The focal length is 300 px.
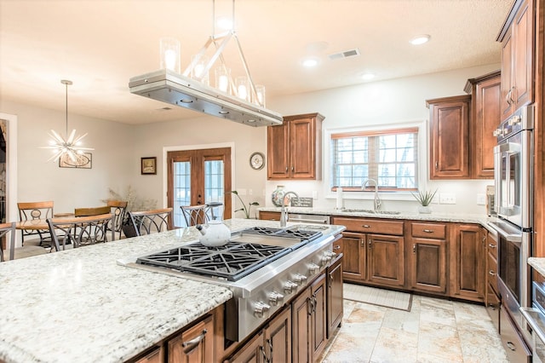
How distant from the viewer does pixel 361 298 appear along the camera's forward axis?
335 cm

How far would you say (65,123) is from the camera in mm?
5871

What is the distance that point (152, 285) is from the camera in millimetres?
1173

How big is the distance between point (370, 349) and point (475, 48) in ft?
10.5

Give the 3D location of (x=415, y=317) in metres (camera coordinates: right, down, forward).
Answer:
(1.40, 1.33, 2.91)

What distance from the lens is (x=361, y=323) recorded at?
279cm

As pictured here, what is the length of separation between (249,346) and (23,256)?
352 centimetres

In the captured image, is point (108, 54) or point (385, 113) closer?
point (108, 54)

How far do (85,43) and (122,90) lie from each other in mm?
1583

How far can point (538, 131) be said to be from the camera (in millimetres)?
1748

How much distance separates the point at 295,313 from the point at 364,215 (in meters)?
2.25

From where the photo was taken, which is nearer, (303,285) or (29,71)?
(303,285)

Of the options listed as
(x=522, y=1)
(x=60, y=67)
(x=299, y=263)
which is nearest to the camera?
(x=299, y=263)

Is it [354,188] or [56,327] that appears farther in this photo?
[354,188]

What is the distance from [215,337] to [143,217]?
167 cm

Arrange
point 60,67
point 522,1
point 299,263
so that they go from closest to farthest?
point 299,263 < point 522,1 < point 60,67

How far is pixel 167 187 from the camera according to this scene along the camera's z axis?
6.77m

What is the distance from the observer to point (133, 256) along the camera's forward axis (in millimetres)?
1565

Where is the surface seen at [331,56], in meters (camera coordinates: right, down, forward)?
(0.68, -1.43, 3.40)

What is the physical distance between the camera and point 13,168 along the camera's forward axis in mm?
5070

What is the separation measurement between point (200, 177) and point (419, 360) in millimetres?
5070

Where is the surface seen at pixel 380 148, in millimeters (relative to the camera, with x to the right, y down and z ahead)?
(1544, -470, 4250)

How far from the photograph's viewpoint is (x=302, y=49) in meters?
3.22
